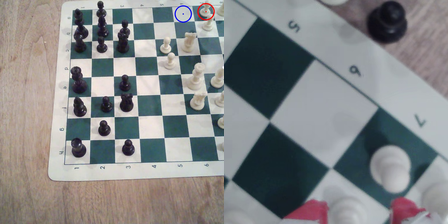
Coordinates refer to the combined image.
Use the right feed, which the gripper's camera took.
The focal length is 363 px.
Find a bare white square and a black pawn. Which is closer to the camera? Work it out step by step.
Bare white square: pixel (327, 107), depth ≈ 16.7 cm
Black pawn: pixel (387, 21), depth ≈ 13.7 cm
Compare the depths: 13.7 < 16.7
Answer: black pawn
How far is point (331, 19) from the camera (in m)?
0.162
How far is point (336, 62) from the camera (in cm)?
16.4
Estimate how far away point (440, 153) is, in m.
0.169
